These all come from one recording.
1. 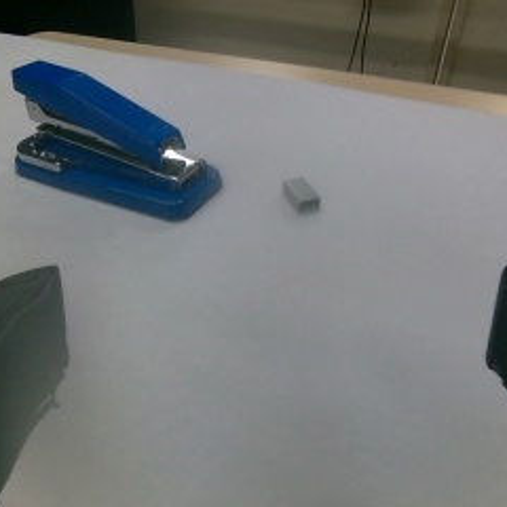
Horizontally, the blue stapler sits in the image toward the left.
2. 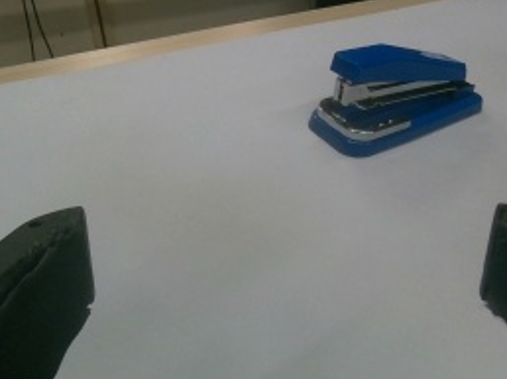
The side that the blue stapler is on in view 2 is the right.
